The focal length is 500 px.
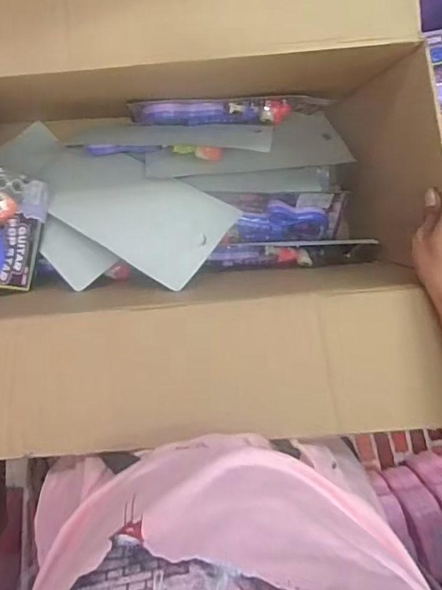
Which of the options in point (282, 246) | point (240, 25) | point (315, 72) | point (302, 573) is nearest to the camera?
point (302, 573)

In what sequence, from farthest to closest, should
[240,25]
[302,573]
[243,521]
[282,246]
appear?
[282,246]
[240,25]
[243,521]
[302,573]

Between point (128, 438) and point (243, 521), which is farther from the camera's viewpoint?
point (128, 438)

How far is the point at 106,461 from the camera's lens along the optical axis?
0.514 meters

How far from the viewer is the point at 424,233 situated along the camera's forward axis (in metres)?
0.541

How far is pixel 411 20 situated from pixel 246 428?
454 mm

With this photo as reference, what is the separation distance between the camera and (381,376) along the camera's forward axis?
1.779 ft

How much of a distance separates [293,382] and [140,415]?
0.156 m

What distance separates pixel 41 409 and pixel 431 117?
0.515 m

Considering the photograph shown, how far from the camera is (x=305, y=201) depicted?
761 mm

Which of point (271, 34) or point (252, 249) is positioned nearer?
point (271, 34)

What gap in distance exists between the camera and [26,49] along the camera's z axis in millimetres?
479

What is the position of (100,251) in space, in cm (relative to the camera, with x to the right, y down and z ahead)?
(-17.2, -6.7, 69.7)

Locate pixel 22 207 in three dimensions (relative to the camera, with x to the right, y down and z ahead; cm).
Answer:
(-28.1, -12.5, 66.4)

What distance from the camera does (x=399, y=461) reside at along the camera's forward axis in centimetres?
150.1

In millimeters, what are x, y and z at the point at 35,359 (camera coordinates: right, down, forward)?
(-195, 60, 528)

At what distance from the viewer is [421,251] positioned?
1.749 ft

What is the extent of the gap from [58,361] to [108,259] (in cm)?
20.5

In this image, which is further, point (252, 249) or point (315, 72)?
point (252, 249)

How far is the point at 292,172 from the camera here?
31.90 inches

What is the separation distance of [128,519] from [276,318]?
236 millimetres

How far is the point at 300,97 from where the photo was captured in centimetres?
73.3
